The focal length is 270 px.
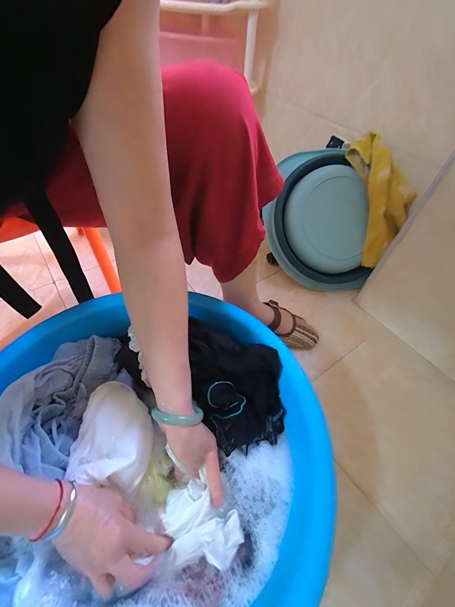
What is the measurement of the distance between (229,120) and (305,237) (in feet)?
1.479

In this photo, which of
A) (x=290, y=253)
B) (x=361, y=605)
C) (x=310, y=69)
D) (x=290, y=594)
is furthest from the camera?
(x=310, y=69)

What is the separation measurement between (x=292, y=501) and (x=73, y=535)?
0.869 feet

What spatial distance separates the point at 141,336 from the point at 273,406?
0.234 m

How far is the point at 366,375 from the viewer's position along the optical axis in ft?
2.010

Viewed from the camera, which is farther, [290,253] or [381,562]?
[290,253]

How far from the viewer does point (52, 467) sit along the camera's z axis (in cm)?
33.4

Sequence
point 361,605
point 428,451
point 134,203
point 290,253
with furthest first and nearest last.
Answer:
point 290,253 → point 428,451 → point 361,605 → point 134,203

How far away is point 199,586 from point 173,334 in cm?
29.3

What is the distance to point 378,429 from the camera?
1.758 feet

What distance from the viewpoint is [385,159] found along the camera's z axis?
2.128ft

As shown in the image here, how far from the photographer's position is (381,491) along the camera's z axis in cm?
46.0

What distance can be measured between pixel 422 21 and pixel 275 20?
17.78 inches

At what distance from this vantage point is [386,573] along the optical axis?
15.75 inches

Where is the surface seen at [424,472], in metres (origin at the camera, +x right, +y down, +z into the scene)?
(0.363, 0.311, 0.491)

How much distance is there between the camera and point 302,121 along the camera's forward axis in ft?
2.808

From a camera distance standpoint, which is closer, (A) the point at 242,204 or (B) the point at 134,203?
(B) the point at 134,203

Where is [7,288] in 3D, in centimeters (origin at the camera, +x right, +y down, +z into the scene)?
(-34.5, -2.4, 41.9)

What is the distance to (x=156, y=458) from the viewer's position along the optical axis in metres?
0.387

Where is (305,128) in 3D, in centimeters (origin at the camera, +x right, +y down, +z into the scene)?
(24.9, -55.8, 85.4)

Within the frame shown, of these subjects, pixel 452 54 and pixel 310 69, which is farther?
pixel 310 69

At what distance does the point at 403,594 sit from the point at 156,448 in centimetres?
41.7

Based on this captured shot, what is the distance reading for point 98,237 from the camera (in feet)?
1.948
